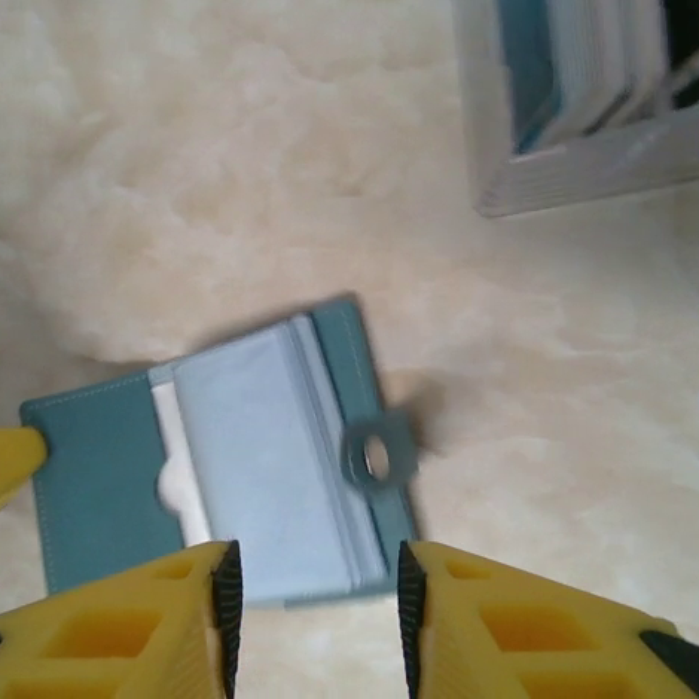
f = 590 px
**Find the left/right offset of the teal card holder located at <106, 524> relative to the tips of the gripper.
(a) 0.089 metres to the right
(b) 0.089 metres to the left**
(b)

**By how much should the gripper move forward to bring its tips level with the teal card holder located at <106, 524>?
(a) 0.356 metres
(b) 0.070 metres
(c) 0.121 metres
(d) 0.207 metres**
(c)

